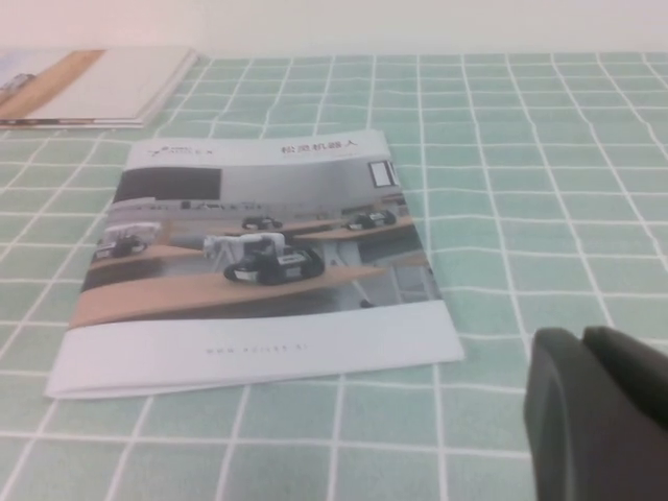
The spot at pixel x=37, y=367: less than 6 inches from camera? No
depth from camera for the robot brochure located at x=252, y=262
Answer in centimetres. 39.7
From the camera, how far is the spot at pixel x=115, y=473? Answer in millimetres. 282
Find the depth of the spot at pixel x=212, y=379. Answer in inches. 12.6
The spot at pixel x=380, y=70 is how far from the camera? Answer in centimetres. 66.3
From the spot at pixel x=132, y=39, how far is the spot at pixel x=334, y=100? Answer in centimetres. 28.6
